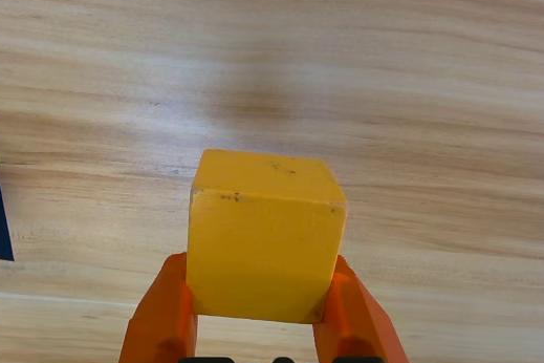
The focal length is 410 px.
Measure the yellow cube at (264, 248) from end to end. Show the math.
Real span: about 5.4 cm
Opposite edges: (258, 318), (273, 155)
Span in pixels = sqrt((273 - 258)^2 + (318 - 155)^2) = 164 px
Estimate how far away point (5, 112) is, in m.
0.22
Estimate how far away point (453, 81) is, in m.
0.21
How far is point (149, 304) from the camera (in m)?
0.12
